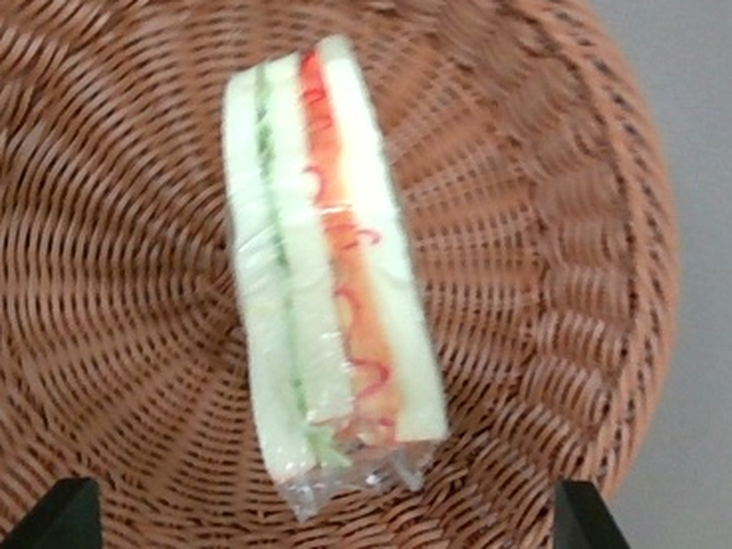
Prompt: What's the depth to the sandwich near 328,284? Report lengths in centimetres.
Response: Around 21.2cm.

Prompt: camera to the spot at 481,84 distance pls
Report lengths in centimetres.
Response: About 29.0cm.

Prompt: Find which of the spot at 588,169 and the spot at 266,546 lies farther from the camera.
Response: The spot at 266,546.

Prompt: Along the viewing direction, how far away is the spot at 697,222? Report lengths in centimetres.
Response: Its depth is about 31.6cm.

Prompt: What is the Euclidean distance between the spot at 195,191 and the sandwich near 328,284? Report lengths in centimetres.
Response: Estimated: 10.7cm.

